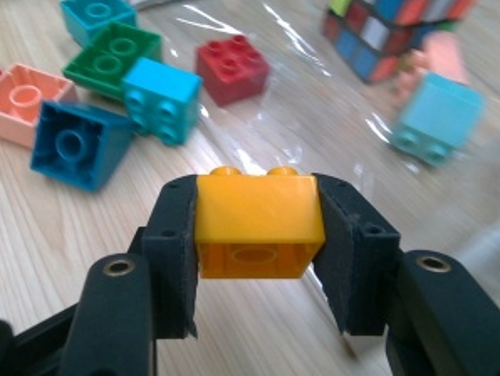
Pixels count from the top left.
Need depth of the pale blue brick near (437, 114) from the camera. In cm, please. Roughly 18.4 centimetres from the viewpoint.
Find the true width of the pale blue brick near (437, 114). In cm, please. Somewhere near 3.4 centimetres.
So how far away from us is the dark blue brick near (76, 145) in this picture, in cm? 16.7 centimetres from the camera.
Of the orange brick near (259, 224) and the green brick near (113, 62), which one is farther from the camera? Farther: the green brick
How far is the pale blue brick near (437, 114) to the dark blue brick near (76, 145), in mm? Best guess: 177 millimetres.
